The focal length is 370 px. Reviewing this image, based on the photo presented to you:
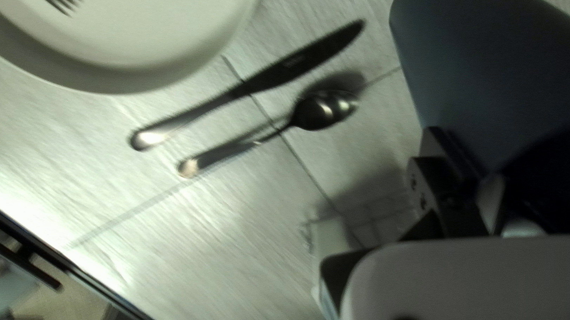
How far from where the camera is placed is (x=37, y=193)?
408 mm

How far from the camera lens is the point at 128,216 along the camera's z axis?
0.428 metres

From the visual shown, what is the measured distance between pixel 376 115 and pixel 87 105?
0.878ft

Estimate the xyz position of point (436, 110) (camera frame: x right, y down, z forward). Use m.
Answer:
(0.059, -0.020, 0.146)

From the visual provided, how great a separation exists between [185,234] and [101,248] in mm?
103

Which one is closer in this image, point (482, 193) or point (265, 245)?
point (482, 193)

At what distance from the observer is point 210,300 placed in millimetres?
515

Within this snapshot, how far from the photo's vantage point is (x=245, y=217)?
0.430 m

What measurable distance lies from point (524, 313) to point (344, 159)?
0.320 meters

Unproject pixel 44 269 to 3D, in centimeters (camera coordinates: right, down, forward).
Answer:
(-29.3, 13.4, 47.6)

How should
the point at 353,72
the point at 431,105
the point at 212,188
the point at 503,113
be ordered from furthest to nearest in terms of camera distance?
the point at 212,188
the point at 353,72
the point at 431,105
the point at 503,113

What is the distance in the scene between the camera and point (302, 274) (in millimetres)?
487

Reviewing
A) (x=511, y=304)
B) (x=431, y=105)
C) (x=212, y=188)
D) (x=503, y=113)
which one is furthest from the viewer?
(x=212, y=188)

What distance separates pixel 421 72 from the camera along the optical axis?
0.518 feet

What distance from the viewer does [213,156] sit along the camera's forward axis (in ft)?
1.255

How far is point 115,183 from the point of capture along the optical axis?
40.1cm

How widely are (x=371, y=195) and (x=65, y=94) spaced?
31.5cm

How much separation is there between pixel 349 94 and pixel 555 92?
0.228 metres

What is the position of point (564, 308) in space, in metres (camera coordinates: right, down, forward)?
(0.051, 0.027, 0.067)

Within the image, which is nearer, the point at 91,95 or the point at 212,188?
the point at 91,95

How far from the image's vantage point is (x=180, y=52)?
322 mm

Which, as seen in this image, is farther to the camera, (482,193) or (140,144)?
(140,144)

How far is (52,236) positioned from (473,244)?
1.572ft
